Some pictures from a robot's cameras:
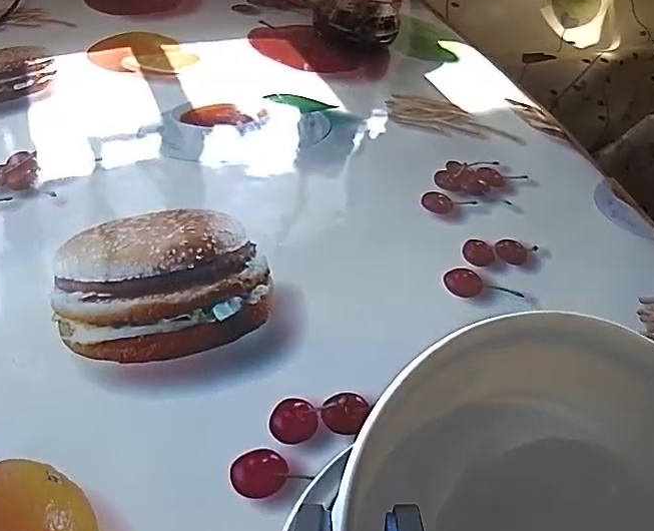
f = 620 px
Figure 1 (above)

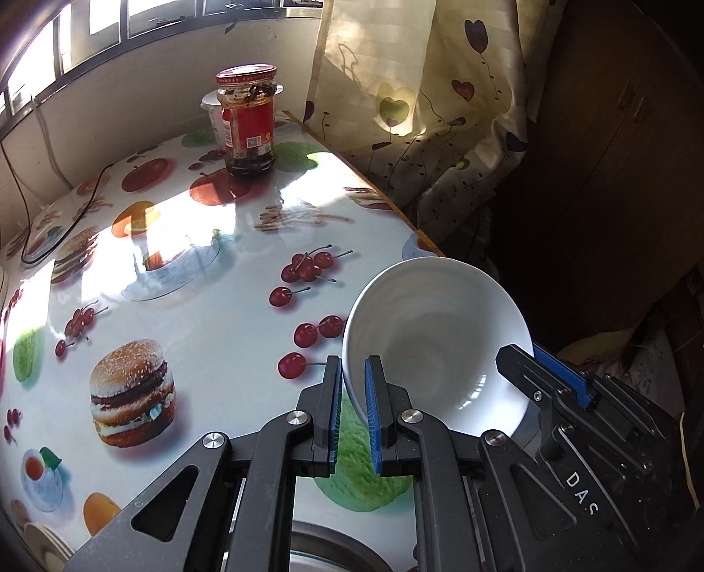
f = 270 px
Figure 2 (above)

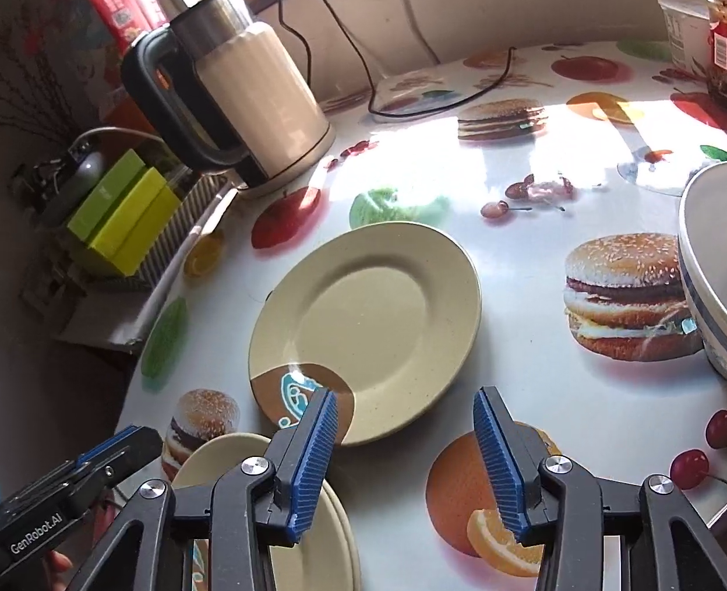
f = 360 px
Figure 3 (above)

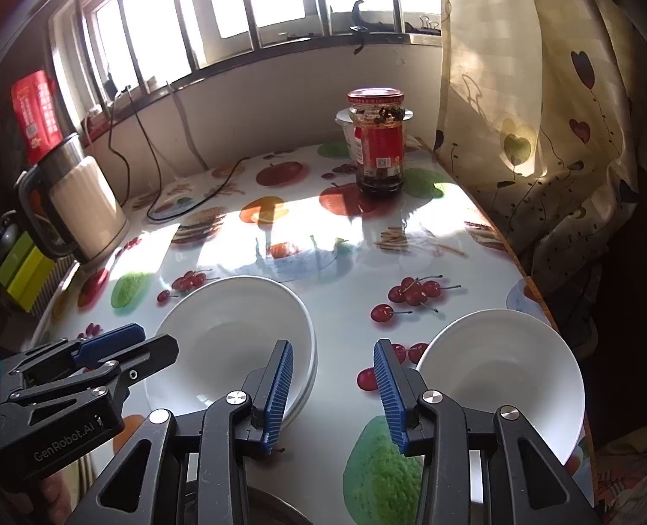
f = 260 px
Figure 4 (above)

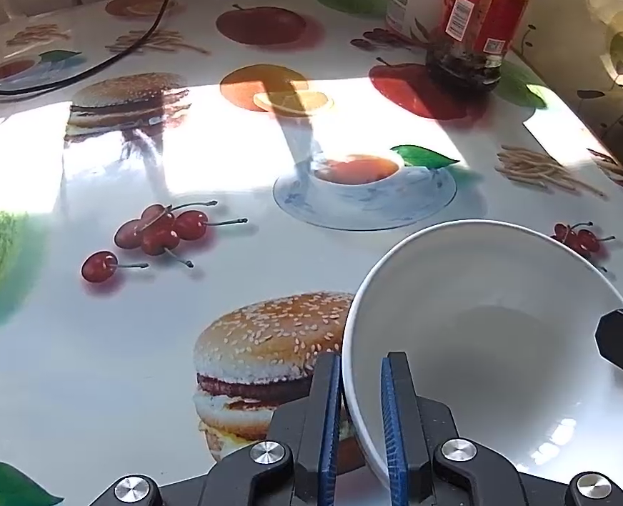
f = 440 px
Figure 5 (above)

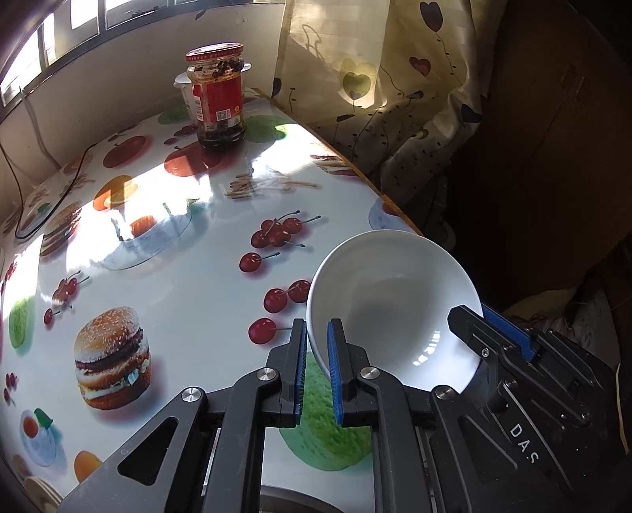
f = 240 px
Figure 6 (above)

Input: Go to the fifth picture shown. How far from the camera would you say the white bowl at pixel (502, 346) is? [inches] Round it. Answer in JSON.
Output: {"value_in": 6}
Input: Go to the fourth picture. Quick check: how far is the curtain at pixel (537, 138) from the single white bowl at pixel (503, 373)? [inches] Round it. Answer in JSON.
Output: {"value_in": 14}
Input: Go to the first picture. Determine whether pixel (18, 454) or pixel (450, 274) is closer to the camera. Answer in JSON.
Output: {"value": "pixel (18, 454)"}
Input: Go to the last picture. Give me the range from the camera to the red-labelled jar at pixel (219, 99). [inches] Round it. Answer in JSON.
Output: {"value_in": 8}
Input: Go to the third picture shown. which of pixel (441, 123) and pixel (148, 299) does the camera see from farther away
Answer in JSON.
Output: {"value": "pixel (148, 299)"}
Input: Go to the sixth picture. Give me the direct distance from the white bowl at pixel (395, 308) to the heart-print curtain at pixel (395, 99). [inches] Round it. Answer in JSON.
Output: {"value_in": 15}
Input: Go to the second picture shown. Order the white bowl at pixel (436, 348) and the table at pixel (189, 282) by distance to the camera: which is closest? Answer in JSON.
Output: {"value": "white bowl"}
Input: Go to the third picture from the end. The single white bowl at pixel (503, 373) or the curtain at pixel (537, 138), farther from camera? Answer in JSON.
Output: {"value": "curtain"}
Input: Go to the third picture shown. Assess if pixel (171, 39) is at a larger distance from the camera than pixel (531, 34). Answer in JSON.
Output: {"value": false}
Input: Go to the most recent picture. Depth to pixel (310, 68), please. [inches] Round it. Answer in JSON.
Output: {"value_in": 13}
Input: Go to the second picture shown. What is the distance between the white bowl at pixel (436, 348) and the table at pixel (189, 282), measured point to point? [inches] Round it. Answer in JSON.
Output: {"value_in": 8}
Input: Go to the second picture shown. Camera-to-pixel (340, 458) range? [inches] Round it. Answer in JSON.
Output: {"value_in": 6}
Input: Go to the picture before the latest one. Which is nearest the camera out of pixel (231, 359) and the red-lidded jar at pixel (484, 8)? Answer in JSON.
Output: {"value": "pixel (231, 359)"}
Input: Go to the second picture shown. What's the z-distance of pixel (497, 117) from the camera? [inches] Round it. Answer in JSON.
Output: {"value_in": 14}
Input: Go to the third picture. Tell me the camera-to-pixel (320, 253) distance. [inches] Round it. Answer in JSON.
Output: {"value_in": 10}
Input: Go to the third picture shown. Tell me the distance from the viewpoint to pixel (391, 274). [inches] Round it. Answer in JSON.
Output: {"value_in": 9}
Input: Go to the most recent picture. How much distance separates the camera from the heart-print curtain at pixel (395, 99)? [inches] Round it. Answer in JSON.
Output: {"value_in": 14}
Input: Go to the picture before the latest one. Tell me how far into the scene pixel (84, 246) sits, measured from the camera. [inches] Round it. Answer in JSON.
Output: {"value_in": 8}
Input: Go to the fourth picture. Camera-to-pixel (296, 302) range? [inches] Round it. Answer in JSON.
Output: {"value_in": 6}
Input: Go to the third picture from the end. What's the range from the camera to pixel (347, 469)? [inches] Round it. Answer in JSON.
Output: {"value_in": 5}
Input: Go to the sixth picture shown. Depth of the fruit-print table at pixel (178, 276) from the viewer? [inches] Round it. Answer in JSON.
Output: {"value_in": 7}
